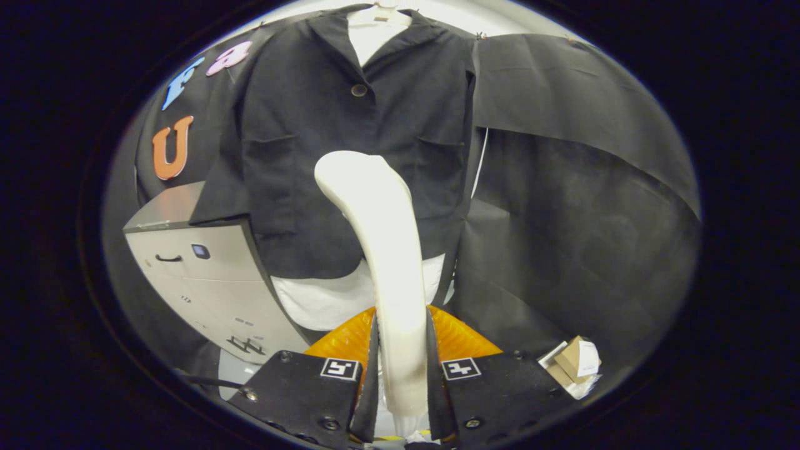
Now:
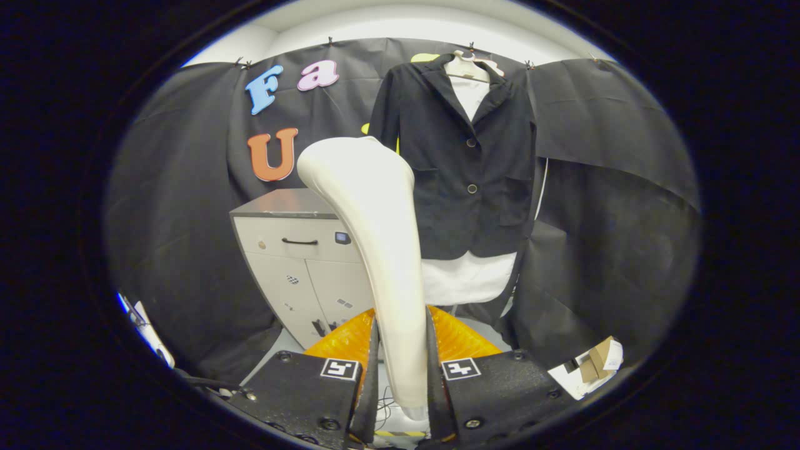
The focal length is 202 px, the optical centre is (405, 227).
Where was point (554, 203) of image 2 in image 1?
[495, 178]
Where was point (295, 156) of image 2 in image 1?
[191, 148]
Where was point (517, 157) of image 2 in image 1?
[441, 111]
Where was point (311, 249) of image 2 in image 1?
[181, 266]
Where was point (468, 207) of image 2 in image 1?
hidden
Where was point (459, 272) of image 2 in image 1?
[356, 291]
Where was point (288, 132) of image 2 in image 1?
[184, 121]
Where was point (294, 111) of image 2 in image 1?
[195, 98]
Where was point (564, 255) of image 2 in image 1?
[509, 241]
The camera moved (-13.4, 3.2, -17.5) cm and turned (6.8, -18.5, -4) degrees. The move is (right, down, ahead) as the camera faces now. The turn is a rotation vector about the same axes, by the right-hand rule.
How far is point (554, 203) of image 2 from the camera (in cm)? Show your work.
Same point in image 1: (495, 178)
Lens distortion: too large to triangulate
Estimated depth ≈ 84.4 cm
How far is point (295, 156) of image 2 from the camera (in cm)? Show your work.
Same point in image 1: (191, 148)
Lens distortion: too large to triangulate
Estimated depth ≈ 75.9 cm
